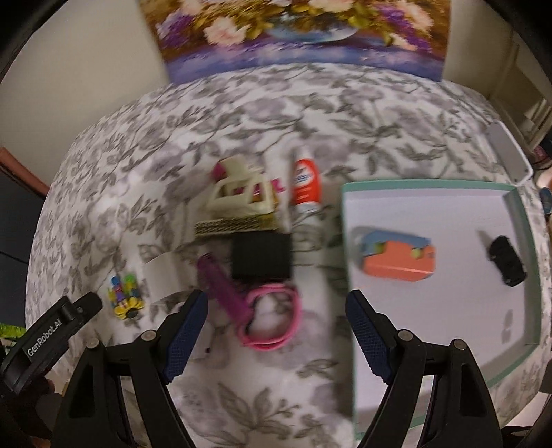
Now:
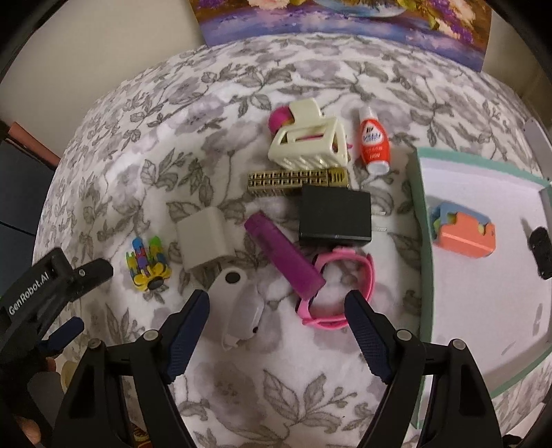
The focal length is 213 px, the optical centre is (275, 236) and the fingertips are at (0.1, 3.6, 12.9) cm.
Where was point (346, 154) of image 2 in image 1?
[269, 202]
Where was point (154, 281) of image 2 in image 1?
[131, 311]
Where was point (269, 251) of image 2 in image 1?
[213, 287]
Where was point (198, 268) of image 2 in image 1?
[162, 301]
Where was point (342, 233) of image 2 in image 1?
[266, 271]
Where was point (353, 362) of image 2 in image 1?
[292, 378]
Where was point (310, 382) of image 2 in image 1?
[257, 394]
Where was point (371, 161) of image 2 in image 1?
[300, 201]
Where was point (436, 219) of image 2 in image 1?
[363, 250]
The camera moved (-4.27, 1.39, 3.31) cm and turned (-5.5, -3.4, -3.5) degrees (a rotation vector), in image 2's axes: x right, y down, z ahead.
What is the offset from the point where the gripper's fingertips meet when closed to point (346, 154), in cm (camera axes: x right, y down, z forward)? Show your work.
In image 1: (269, 202)
Lens distortion: too large to triangulate
Estimated depth ~ 14.0 cm
Right of the camera ~ 5.2 cm
Down from the camera ~ -6.0 cm
Offset = (right, down, depth) - fingertips = (5.2, -6.0, 14.0) - (0.1, 3.6, 12.9) = (5.1, -9.6, 1.1) cm
Between the fingers? no
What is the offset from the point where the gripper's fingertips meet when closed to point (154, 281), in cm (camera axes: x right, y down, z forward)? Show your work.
In image 1: (131, 311)
Lens distortion: too large to triangulate
Estimated depth ~ 16.1 cm
Right of the camera ~ -10.5 cm
Down from the camera ~ 3.9 cm
Offset = (right, down, depth) - fingertips = (-10.5, 3.9, 16.1) - (0.1, 3.6, 12.9) = (-10.6, 0.3, 3.2) cm
Between the fingers? no
